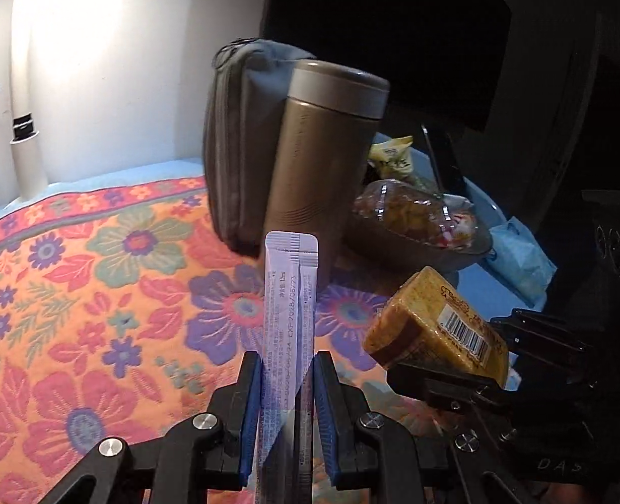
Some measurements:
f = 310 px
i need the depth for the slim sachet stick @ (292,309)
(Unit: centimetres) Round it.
11 centimetres

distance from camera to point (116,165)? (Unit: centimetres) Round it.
45 centimetres

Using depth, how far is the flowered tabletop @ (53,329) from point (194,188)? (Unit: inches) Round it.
10 inches

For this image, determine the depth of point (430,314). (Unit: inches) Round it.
5 inches

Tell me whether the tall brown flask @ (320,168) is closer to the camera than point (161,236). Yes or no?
Yes

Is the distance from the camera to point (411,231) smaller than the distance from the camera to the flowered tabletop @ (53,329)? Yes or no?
No

